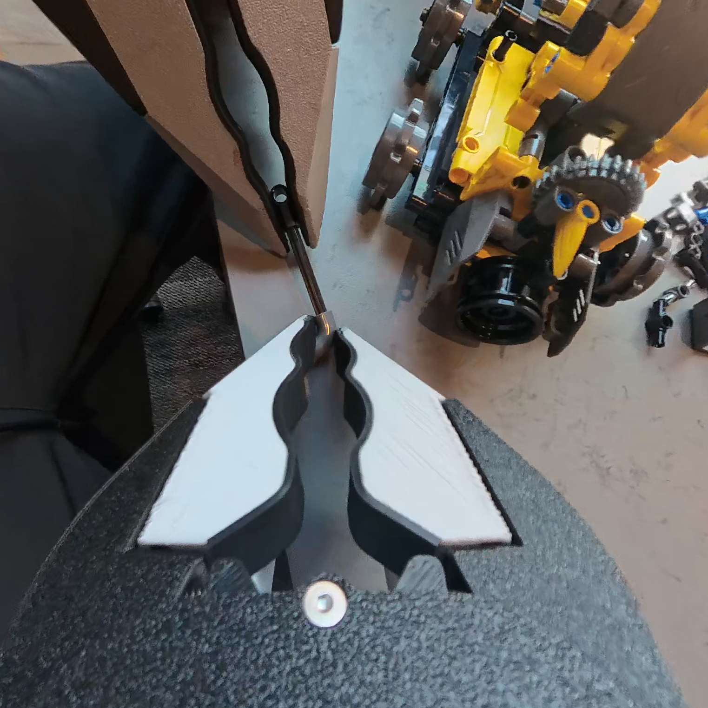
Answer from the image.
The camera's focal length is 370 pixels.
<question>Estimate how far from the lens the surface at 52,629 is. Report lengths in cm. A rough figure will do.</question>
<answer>5</answer>
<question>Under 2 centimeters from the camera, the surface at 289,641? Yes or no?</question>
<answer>no</answer>
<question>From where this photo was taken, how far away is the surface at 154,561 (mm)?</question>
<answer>57</answer>
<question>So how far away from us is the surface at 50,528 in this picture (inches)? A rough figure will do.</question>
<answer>8</answer>
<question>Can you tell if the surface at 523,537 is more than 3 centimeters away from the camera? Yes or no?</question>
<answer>yes</answer>
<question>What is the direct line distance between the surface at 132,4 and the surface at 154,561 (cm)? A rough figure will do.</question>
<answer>14</answer>
